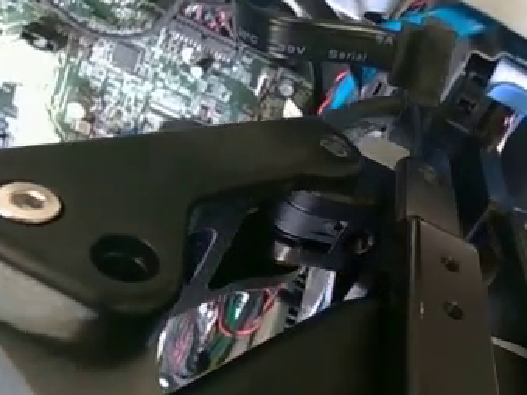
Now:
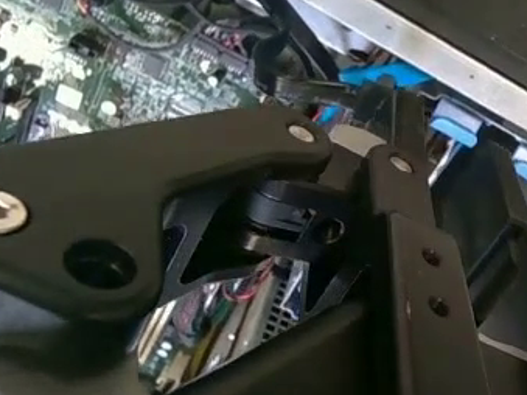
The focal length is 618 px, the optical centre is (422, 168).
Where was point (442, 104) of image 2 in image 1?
[502, 67]
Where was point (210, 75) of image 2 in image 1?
[194, 65]
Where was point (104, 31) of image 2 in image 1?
[65, 18]
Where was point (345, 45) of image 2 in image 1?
[360, 8]
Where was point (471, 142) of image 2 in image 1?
out of view
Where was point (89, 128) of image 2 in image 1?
[55, 136]
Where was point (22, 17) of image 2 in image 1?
out of view
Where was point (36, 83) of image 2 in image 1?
out of view
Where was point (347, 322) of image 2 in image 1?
on the gripper
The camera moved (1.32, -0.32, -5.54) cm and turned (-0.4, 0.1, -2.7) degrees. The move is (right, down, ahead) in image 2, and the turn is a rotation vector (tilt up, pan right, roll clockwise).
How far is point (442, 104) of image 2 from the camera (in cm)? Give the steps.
Same point in image 1: (502, 67)
Lens distortion: small
Without the rotation = (502, 67) rotated by (0.4, -0.1, 2.7) degrees = (506, 66)
Disparity in x = 506 - 442 = 64 px
Pixels from centre = 506 - 422 = 84 px
Depth = (focal length · move right - pixels from centre · move ahead) / disparity = (618 · 1.32 - 84 · (-5.54)) / 64 = (815.76 - (-465.36)) / 64 = 1281.12 / 64 = 20.0 cm
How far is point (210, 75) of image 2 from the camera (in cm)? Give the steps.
Same point in image 1: (194, 65)
Lens distortion: small
Without the rotation = (194, 65) rotated by (0.4, -0.1, 2.7) degrees = (198, 50)
Disparity in y = 50 - 75 = -25 px
Pixels from centre = 50 - 168 = -118 px
Depth = (focal length · move down - pixels from centre · move ahead) / disparity = (618 · (-0.32) - (-118) · (-5.54)) / (-25) = (-197.76 - 653.72) / (-25) = -851.48 / (-25) = 34.1 cm
